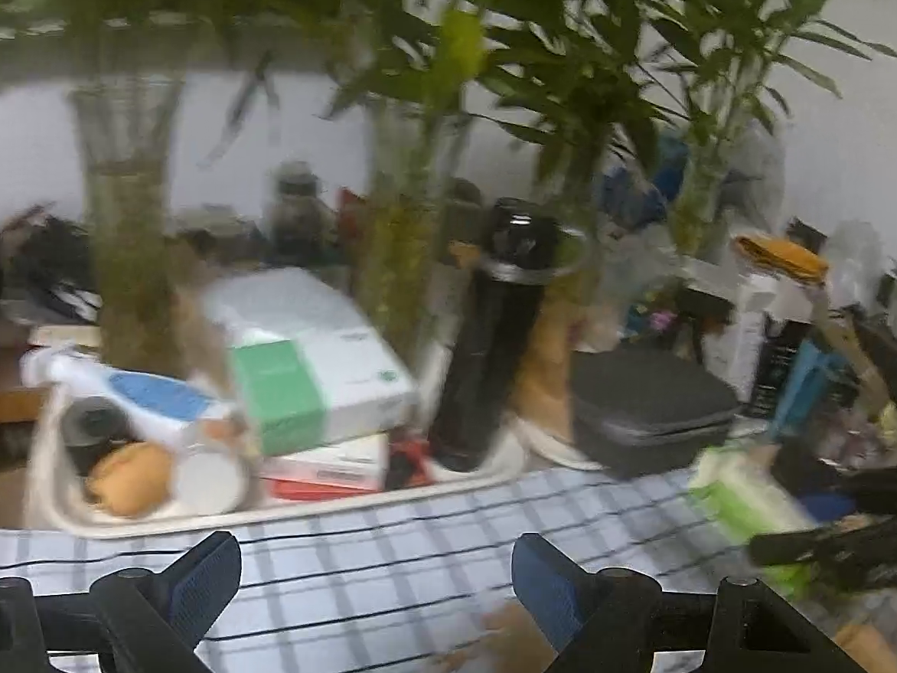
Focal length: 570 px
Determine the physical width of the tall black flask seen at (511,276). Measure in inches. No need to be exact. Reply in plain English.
The span of the tall black flask seen at (511,276) from edge to edge is 2in.

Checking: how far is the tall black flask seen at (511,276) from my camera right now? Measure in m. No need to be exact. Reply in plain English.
From the lens, the tall black flask seen at (511,276) is about 0.41m away.

